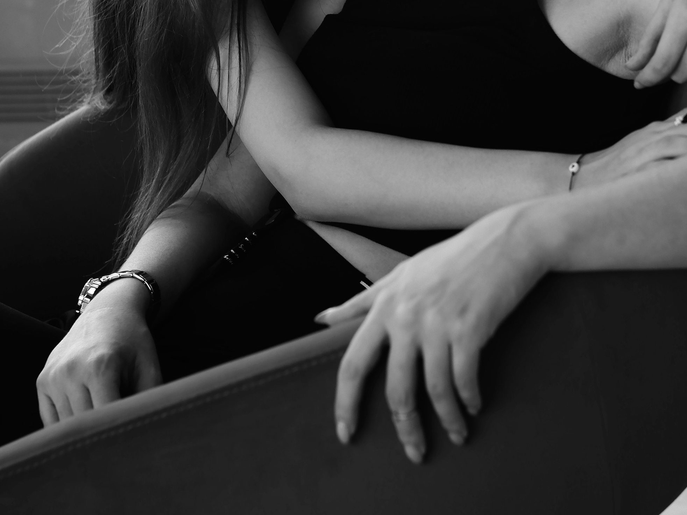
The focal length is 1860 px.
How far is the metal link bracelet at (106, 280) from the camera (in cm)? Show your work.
Endpoints: (79, 293), (161, 300)
Actual span ≈ 5.9 cm
Span in pixels = √((161 - 79)² + (300 - 293)²) = 82 px
Depth = focal length × actual span / span in pixels = 1860 × 5.9 / 82 = 133.8 cm
